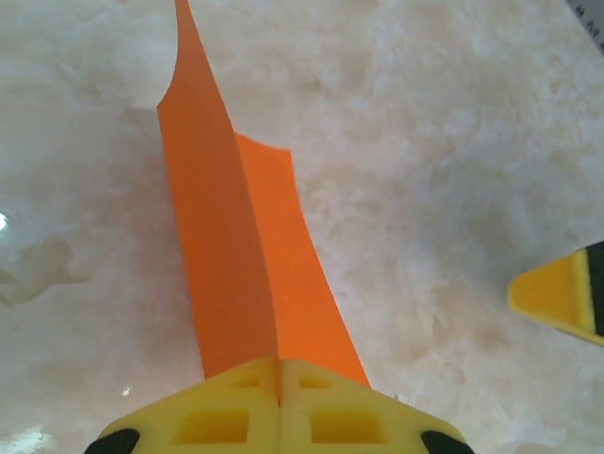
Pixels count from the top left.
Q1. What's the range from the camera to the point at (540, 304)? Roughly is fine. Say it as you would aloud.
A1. One hundred ninety-eight millimetres.

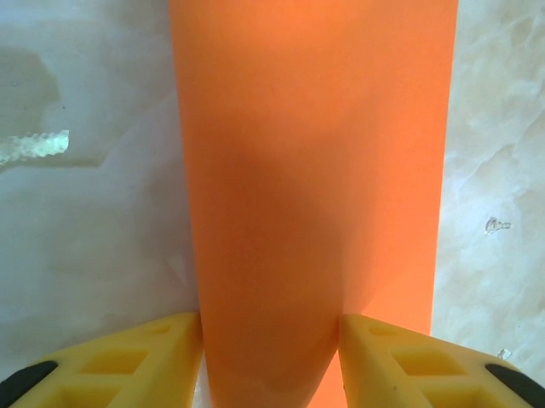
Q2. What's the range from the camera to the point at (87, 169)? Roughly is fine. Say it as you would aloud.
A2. Seventy-four millimetres.

